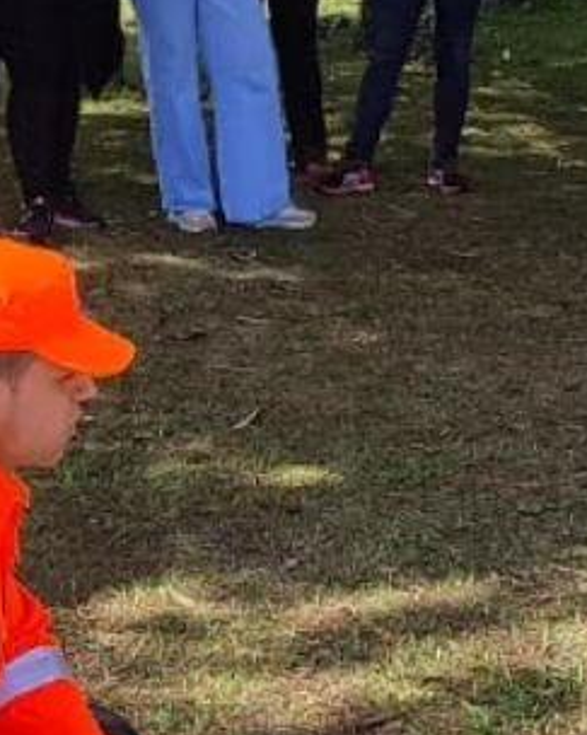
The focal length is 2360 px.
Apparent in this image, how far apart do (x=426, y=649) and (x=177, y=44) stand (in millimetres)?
4105

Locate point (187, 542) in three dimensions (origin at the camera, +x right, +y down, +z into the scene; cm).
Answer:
(-26, 43, 580)

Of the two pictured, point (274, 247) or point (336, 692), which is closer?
point (336, 692)

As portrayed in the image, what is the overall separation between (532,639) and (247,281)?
341 cm

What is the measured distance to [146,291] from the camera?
8.17m

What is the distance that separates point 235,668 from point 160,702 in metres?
0.22

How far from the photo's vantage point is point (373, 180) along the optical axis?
987cm

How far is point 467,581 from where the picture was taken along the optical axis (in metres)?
5.42

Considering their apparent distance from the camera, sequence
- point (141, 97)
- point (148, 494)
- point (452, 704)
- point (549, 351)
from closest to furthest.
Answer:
point (452, 704), point (148, 494), point (549, 351), point (141, 97)

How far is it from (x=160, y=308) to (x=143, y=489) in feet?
5.97

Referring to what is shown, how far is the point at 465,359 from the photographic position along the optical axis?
737cm

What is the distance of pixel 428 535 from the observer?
5742mm

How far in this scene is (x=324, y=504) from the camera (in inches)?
238

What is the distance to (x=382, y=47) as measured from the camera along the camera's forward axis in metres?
9.35

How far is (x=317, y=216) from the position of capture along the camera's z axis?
9.26 m

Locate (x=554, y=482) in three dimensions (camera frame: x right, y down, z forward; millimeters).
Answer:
(679, 297, 6128)

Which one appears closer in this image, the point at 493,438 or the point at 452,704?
the point at 452,704

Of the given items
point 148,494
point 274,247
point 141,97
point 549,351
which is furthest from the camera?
point 141,97

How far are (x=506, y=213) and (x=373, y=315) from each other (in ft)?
5.72

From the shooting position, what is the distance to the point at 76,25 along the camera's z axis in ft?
28.3

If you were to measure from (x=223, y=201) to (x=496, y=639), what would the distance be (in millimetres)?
4201

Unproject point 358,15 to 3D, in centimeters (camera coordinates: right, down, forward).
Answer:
(44, -232, 1584)

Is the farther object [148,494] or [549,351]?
[549,351]
